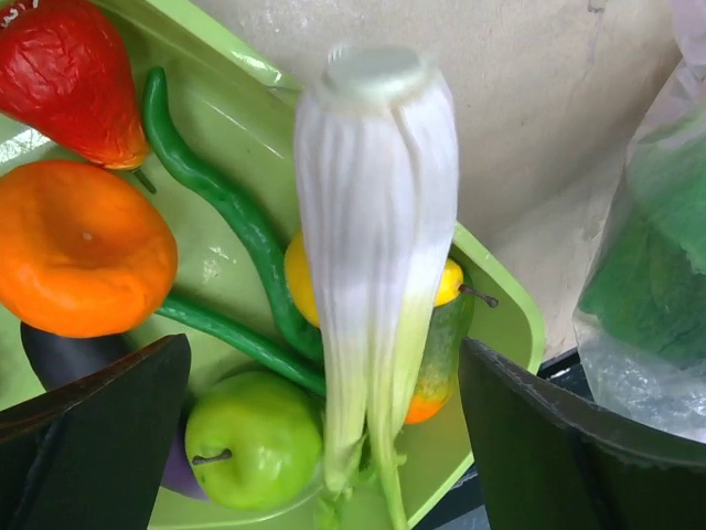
- the point at (544, 290) depth: 14.7 in
- the point at (205, 123) depth: 9.7 in
- the point at (519, 167) depth: 12.6 in
- the point at (624, 321) depth: 9.2 in
